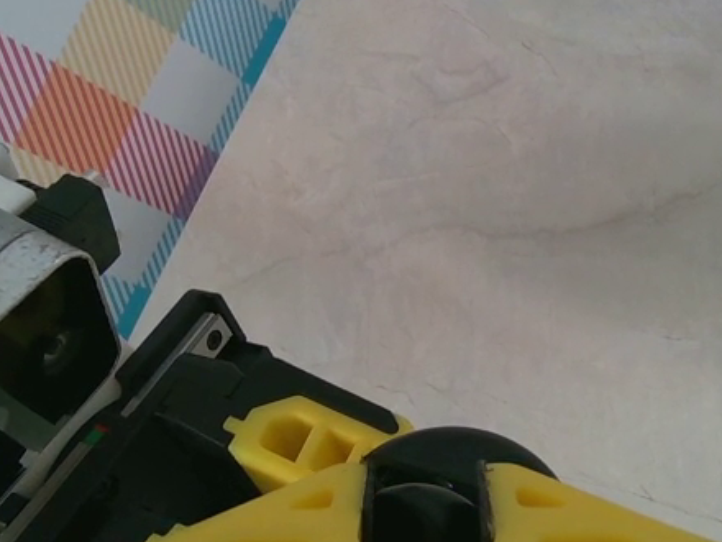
**Question:** What is the depth value of the pale marble-look table at pixel (588, 109)?
**Answer:** 15.8 in

